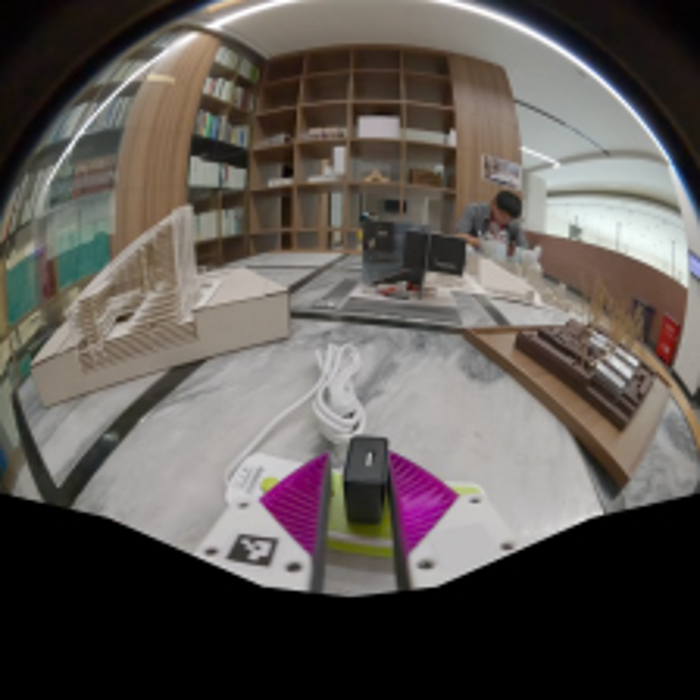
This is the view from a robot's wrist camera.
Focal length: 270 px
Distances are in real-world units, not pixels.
Measured point to point, point (292, 157) and point (251, 473) are 3.51 m apart.
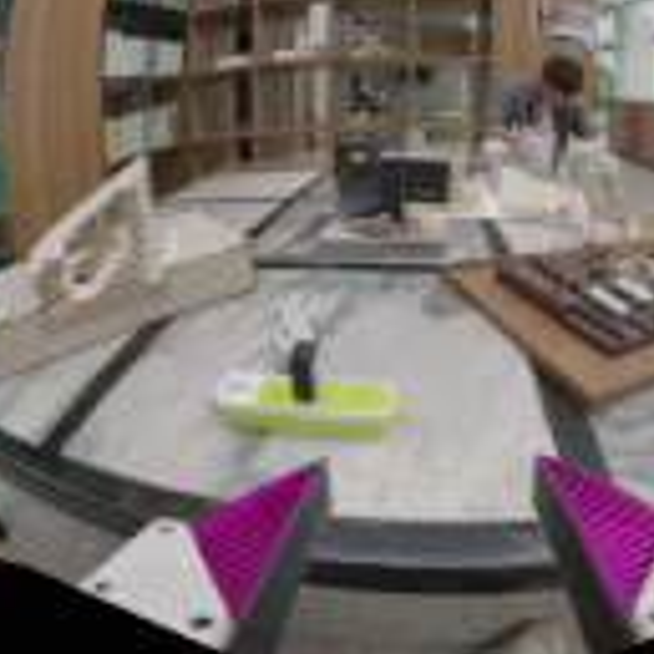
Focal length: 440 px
Measured point to point, point (169, 98) and point (53, 362) are 2.97 m apart.
